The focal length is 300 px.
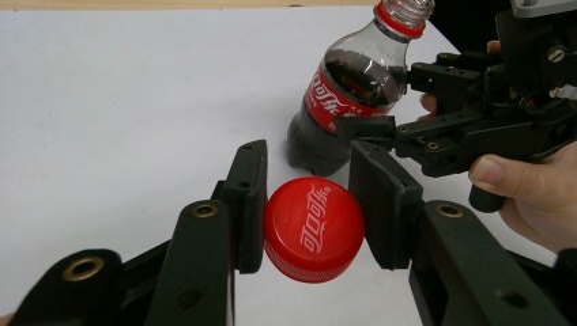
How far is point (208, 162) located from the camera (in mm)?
243

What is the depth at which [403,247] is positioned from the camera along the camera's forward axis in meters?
0.081

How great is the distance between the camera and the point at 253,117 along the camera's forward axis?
28.5cm

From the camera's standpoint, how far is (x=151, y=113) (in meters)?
0.251

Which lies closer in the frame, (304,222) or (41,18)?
(304,222)

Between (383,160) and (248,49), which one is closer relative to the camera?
(383,160)

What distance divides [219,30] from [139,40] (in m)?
0.088

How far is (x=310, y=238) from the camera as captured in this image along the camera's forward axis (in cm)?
8.3

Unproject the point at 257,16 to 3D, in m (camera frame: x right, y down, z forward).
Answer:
(-0.037, -0.184, 0.372)

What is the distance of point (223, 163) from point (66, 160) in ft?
0.366

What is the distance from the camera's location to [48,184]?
19.6 cm

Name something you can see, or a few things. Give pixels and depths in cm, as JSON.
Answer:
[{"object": "small cola bottle", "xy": [347, 102], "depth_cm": 20.1}, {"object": "red screw cap", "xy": [313, 230], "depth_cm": 8.4}]

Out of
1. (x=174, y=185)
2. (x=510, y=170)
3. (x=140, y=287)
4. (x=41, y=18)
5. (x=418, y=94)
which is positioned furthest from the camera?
(x=418, y=94)

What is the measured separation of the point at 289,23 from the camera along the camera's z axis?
386 millimetres

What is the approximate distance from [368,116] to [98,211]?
0.193 meters

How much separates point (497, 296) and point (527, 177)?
15.0cm

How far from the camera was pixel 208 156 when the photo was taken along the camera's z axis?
0.809ft

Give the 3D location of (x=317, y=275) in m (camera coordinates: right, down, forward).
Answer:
(0.008, 0.031, 0.081)
